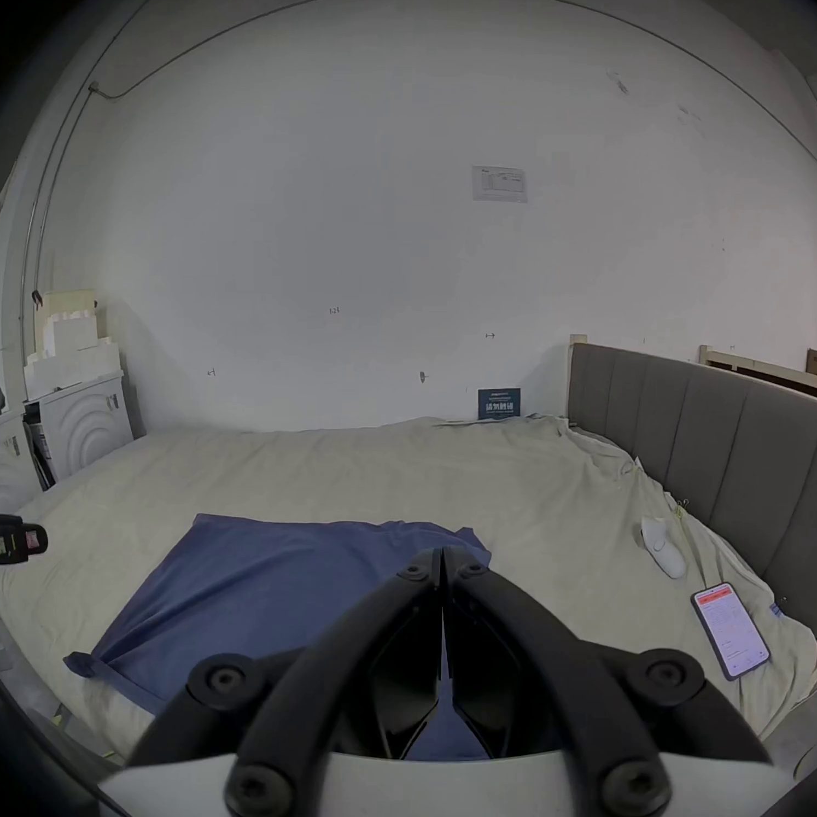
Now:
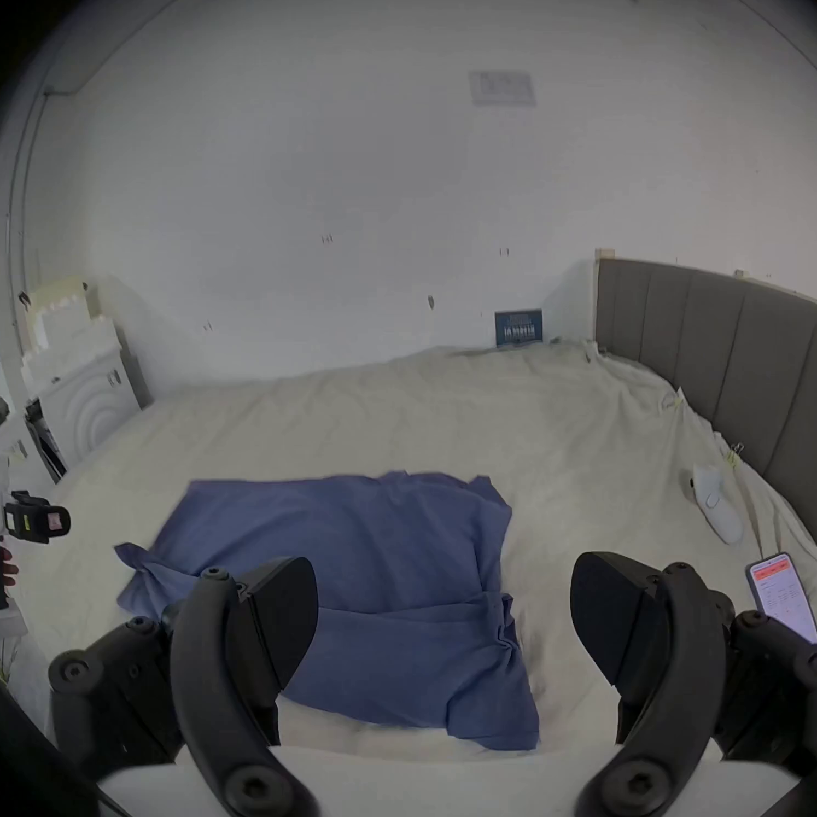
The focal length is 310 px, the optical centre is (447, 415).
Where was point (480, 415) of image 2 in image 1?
[463, 479]
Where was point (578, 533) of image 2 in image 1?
[543, 573]
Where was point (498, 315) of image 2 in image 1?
[481, 391]
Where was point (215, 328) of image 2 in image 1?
[219, 375]
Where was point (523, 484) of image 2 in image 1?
[499, 534]
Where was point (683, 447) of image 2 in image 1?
[636, 505]
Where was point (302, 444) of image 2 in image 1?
[305, 493]
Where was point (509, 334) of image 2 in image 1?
[490, 409]
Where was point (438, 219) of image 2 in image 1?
[434, 301]
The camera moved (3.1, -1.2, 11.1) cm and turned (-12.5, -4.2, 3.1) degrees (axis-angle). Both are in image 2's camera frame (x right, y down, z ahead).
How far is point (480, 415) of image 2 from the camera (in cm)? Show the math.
In image 1: (463, 479)
Lens distortion: small
Without the rotation = (463, 479) rotated by (12.5, 4.2, -3.1) degrees = (487, 409)
Disparity in x = 487 − 480 = 7 px, too small to triangulate
Depth ≈ 64.6 cm
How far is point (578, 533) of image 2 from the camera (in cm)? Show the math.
In image 1: (543, 573)
Lens distortion: too large to triangulate
Depth ≈ 36.5 cm
